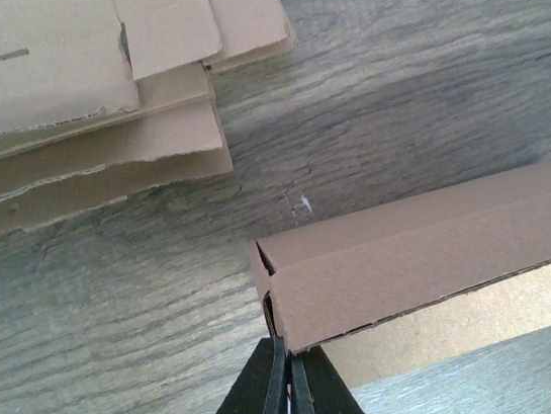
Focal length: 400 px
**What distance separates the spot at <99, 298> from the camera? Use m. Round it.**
The depth is 0.24 m.

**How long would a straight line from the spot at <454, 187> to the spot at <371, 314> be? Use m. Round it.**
0.17 m

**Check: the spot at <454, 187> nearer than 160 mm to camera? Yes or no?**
no

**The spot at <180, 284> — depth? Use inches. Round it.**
Close to 9 in.

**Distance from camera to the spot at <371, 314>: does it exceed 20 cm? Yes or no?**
no

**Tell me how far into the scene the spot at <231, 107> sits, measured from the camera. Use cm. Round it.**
It's roughly 26 cm from the lens.

